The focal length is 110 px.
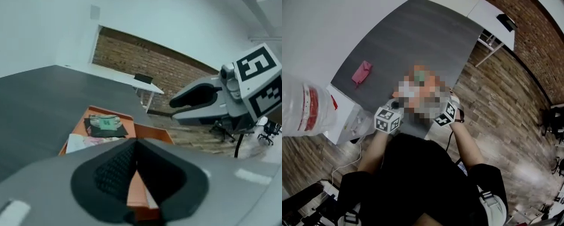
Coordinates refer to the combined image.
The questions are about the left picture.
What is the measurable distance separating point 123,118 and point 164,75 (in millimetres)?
1930

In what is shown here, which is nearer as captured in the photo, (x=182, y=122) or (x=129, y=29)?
(x=182, y=122)

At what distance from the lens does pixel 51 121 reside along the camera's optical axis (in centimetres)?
28.8

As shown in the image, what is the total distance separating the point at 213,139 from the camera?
2.147 meters

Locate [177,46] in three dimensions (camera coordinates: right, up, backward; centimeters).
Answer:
(64.8, 111.7, -167.5)

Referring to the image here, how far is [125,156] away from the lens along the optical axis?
0.098 meters

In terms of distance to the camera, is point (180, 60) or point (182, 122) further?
point (180, 60)

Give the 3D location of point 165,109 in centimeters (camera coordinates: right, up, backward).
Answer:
(53.5, 5.5, -242.3)

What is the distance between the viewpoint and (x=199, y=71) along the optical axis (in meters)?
2.170

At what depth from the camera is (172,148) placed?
3.67 inches

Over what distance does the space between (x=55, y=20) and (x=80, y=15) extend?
19.21 inches

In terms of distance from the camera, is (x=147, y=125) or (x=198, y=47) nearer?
(x=147, y=125)

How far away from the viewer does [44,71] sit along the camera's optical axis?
1.919 ft

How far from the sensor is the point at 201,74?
2204 mm

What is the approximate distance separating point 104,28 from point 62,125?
71.64 inches

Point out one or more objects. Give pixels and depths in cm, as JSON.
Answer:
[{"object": "dark packet", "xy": [111, 133], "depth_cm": 23.4}, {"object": "tray", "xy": [156, 135], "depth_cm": 37.0}]

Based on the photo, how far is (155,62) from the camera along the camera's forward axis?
1878 mm

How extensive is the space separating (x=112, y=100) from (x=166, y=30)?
1673mm
